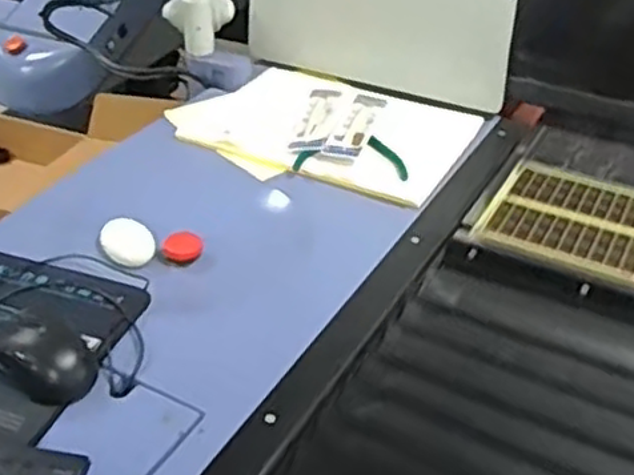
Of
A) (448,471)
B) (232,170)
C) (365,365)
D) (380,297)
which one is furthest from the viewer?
(232,170)

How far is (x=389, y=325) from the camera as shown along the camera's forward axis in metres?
0.735

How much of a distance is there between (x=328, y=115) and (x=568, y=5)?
3.033 ft

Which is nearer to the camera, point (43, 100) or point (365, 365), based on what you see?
point (365, 365)

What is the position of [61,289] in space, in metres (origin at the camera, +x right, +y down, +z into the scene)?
(-0.232, 0.047, 0.746)

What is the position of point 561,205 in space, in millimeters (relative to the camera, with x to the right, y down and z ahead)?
(264, -36, 904)

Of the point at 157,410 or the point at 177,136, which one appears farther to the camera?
the point at 177,136

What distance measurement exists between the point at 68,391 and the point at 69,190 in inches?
11.75

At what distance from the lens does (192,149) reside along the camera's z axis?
3.130 feet

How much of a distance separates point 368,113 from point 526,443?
1.735 feet

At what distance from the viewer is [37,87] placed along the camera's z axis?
173.5 centimetres

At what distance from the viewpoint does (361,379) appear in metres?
0.676

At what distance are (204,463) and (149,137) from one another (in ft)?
1.600

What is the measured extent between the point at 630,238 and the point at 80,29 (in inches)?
46.66

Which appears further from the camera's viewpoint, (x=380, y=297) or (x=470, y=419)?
(x=380, y=297)

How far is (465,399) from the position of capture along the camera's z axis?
66.0 cm

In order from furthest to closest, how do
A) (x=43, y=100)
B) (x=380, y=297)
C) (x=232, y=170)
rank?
(x=43, y=100) → (x=232, y=170) → (x=380, y=297)

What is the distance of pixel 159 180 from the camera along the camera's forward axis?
90.0 cm

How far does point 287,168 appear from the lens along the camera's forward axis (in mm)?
938

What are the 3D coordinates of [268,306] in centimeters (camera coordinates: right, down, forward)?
(-4.4, 6.2, 74.9)

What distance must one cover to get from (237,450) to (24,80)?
1349 mm

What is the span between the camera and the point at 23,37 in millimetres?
1644

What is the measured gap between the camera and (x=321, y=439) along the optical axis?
24.39 inches
